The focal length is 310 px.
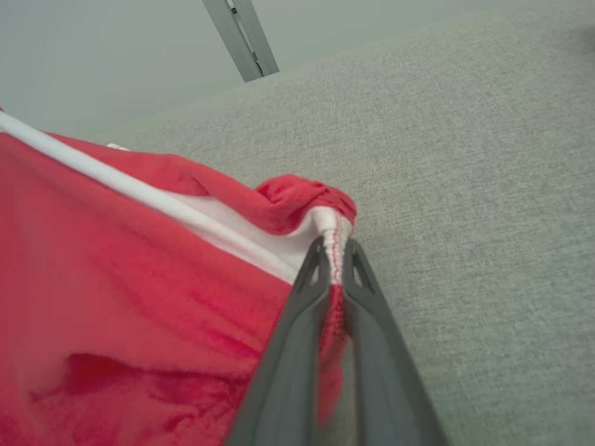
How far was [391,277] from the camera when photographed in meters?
0.124

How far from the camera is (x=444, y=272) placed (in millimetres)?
118

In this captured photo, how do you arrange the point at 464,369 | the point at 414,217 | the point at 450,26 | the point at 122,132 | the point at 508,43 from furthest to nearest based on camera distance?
the point at 122,132 > the point at 450,26 > the point at 508,43 > the point at 414,217 > the point at 464,369

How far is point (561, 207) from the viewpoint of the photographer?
115 millimetres

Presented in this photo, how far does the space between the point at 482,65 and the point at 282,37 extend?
470 millimetres

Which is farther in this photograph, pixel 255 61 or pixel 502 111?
pixel 255 61

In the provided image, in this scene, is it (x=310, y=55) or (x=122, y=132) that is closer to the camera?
(x=122, y=132)

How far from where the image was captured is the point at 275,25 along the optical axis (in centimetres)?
55.4

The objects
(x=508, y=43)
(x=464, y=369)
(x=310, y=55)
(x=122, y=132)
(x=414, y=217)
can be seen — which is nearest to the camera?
(x=464, y=369)

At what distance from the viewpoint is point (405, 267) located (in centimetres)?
12.5

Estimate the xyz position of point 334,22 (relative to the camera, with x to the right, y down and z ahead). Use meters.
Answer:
(0.066, -0.360, 0.542)

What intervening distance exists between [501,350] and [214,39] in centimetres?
65.2

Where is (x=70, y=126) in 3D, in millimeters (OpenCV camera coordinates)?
(-511, -218, 724)

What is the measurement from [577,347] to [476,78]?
0.166m

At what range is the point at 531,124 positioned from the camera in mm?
146

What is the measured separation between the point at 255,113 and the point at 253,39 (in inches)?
16.01

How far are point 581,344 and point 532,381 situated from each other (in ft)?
0.066

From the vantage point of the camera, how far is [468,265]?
0.116 metres

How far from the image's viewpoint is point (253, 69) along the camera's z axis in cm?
61.5

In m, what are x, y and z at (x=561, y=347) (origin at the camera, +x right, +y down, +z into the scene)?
(0.085, 0.040, 0.090)

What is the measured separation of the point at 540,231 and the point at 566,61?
0.132 m

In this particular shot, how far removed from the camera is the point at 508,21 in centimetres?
22.5

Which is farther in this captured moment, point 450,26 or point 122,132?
point 122,132
